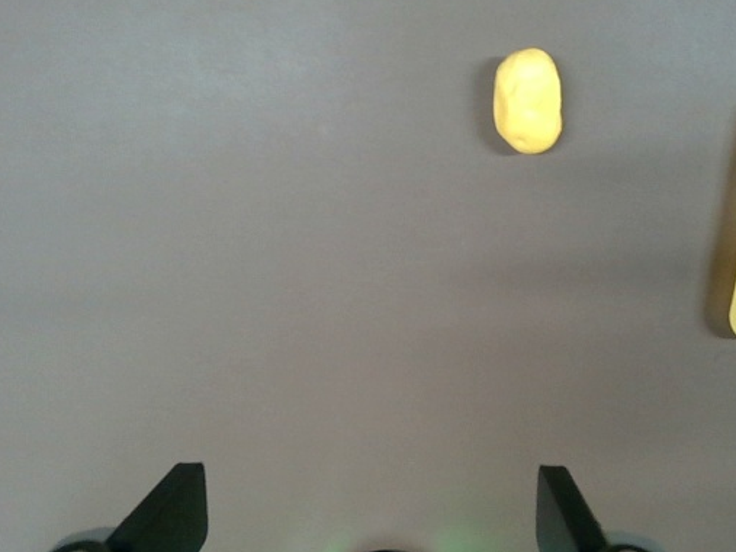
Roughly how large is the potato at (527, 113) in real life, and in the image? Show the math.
True span ≈ 9.1 cm
Edges: (525, 48), (529, 154)
Span in the image = √((529 − 525)² + (154 − 48)²) = 106 px
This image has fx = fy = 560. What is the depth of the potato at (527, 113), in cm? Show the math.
Depth = focal length × true span / span in the image = 560 × 9.1 / 106 = 48.1 cm
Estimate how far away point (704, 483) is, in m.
0.65
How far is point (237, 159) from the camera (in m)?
0.57
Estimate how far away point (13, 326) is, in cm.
64.0
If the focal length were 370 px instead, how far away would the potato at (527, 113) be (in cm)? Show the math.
Depth = focal length × true span / span in the image = 370 × 9.1 / 106 = 31.8 cm
